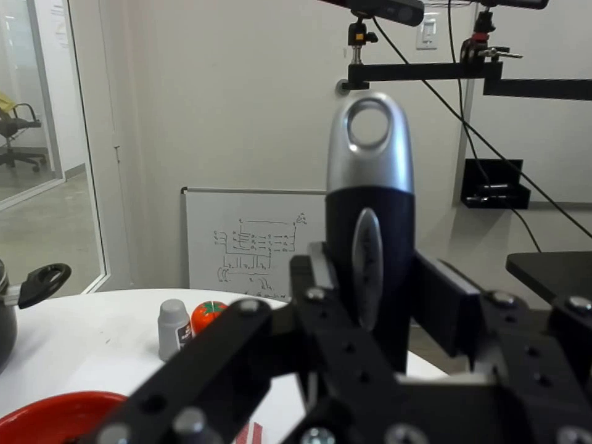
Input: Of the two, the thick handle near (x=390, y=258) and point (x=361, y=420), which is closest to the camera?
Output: Point (x=361, y=420) sits closer.
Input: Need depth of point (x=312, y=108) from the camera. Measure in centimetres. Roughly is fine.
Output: It's roughly 183 cm from the lens.
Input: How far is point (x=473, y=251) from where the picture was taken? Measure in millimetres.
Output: About 2067 mm.
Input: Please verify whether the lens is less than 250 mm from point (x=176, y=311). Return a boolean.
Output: false
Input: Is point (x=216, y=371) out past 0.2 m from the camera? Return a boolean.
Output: false
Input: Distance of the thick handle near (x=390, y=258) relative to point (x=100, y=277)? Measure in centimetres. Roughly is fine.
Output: The distance is about 169 cm.
